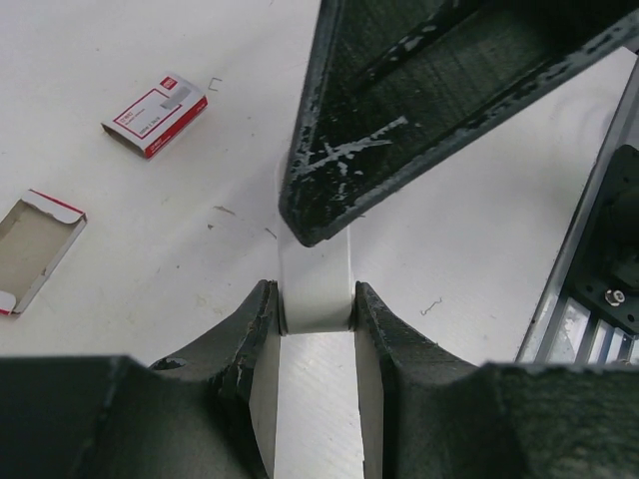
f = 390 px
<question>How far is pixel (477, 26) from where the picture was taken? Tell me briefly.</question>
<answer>The depth at pixel (477, 26) is 78 mm.</answer>
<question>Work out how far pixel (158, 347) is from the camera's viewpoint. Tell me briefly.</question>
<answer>The camera sees pixel (158, 347) at a depth of 236 mm.</answer>
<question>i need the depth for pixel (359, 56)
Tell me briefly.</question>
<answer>Pixel (359, 56) has a depth from the camera of 82 mm.</answer>
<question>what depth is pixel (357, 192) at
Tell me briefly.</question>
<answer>Pixel (357, 192) is at a depth of 86 mm.</answer>
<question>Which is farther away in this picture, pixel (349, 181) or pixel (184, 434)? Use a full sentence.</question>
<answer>Out of pixel (349, 181) and pixel (184, 434), the one further from the camera is pixel (349, 181).</answer>
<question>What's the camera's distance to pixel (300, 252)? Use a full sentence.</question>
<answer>As far as I can tell, pixel (300, 252) is 116 mm from the camera.</answer>
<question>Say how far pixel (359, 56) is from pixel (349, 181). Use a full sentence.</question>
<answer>A straight line from pixel (359, 56) to pixel (349, 181) would be 26 mm long.</answer>
